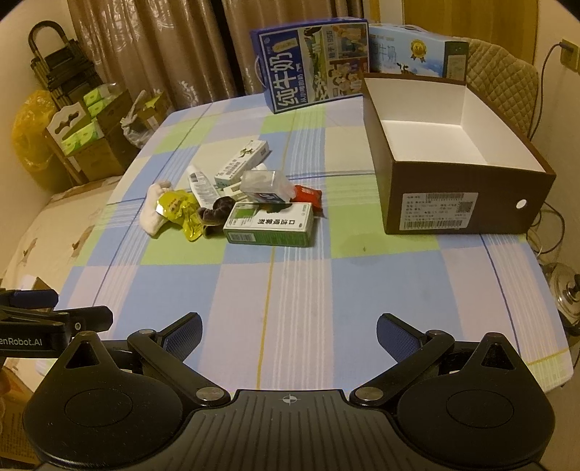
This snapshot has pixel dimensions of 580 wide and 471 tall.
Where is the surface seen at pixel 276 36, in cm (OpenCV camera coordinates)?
(-3.1, -47.9, 46.5)

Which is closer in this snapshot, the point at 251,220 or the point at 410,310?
the point at 410,310

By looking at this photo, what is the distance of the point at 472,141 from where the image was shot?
17.95 inches

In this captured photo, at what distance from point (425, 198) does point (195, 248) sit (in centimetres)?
32.2

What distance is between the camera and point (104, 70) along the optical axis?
129.7cm

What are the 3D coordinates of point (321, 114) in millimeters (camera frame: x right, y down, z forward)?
(74, -329, 593)

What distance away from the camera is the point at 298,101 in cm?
61.6

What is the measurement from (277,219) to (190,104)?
1747 mm

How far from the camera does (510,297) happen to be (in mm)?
256

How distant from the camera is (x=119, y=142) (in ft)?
3.577

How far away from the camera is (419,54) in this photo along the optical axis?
1.477 feet

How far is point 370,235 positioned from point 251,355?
215 mm

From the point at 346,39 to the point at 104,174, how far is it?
1288 mm

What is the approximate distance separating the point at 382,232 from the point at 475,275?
14.1 cm

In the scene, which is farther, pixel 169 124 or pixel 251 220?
pixel 169 124

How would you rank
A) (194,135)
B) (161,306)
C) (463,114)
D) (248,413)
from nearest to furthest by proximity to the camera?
(248,413) → (161,306) → (463,114) → (194,135)

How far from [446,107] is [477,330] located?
0.492 metres

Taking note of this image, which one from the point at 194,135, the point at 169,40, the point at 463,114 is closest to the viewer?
the point at 463,114

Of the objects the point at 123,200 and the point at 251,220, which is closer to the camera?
the point at 251,220

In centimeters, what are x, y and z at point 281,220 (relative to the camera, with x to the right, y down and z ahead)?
(-1.1, -4.0, 35.3)

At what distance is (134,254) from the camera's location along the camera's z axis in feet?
1.317

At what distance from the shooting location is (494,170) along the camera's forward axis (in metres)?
0.237

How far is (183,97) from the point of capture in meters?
1.566
